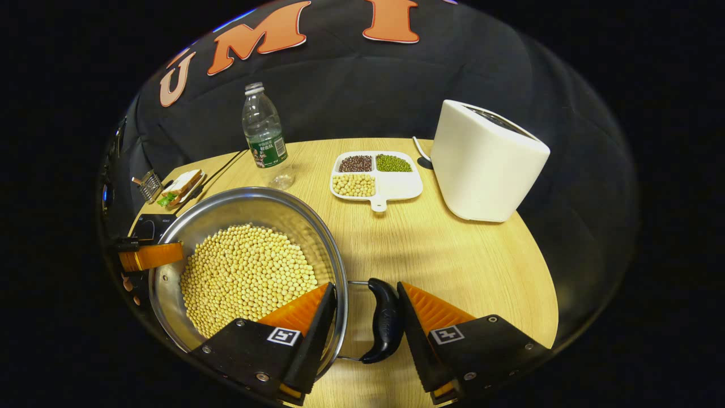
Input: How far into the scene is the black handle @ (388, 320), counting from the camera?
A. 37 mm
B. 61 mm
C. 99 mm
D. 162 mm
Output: C
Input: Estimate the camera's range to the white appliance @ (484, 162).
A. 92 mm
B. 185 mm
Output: B
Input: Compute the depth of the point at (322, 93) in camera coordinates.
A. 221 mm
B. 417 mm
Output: B
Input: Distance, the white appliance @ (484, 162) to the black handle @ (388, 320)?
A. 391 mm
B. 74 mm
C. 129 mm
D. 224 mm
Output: D
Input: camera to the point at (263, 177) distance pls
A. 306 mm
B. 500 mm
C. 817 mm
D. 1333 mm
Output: A
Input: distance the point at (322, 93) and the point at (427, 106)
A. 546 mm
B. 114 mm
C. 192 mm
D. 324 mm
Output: D
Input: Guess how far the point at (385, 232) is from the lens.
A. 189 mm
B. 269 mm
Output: B
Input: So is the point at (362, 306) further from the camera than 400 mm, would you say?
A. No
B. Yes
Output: A
